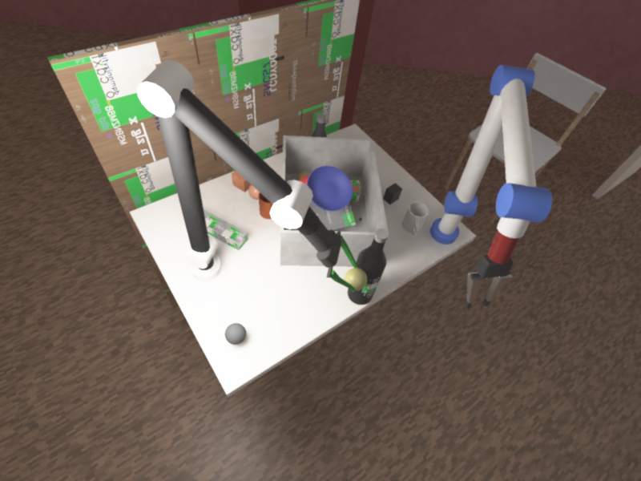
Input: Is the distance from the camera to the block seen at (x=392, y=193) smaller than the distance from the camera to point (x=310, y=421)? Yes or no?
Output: Yes.
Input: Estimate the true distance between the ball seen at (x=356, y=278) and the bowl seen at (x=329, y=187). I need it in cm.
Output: 39 centimetres.
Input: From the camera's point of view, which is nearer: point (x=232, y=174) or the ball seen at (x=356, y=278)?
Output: The ball seen at (x=356, y=278).
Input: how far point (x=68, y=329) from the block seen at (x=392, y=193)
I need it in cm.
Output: 170 centimetres.
